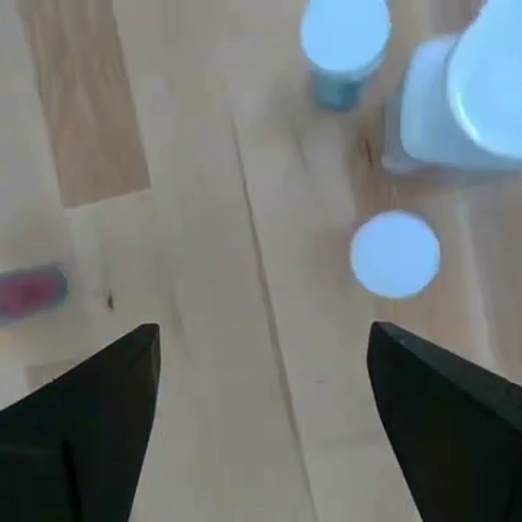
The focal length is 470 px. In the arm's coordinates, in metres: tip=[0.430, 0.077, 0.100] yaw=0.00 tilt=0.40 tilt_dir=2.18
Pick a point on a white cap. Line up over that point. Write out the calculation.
White cap: pixel (396, 245)
Where the gripper would land: (305, 297)
Gap right in the picture: about 0.032 m
Gap up in the picture: about 0.023 m
Picture right, in the arm's axes = (cos(yaw), sin(yaw)) = (cos(0.00), sin(0.00)) = (1.000, 0.000)
Picture up, in the arm's axes = (-sin(yaw), cos(yaw)) = (0.000, 1.000)
Move = gap right * picture right + gap up * picture up = 0.032 * (1.000, 0.000) + 0.023 * (0.000, 1.000) = (0.032, 0.023) m
Target = tip + move = (0.430, 0.077) + (0.032, 0.023) = (0.462, 0.100) m
Distance to move = sqrt(0.032^2 + 0.023^2) = 0.039 m
Lined up already (within 0.02 m)? 0.039 >= 0.02, so no
